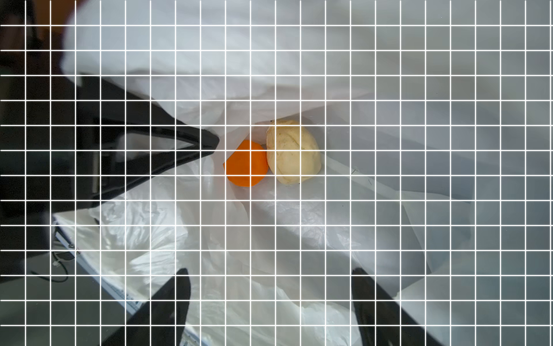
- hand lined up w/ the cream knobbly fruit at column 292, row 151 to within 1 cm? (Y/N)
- N
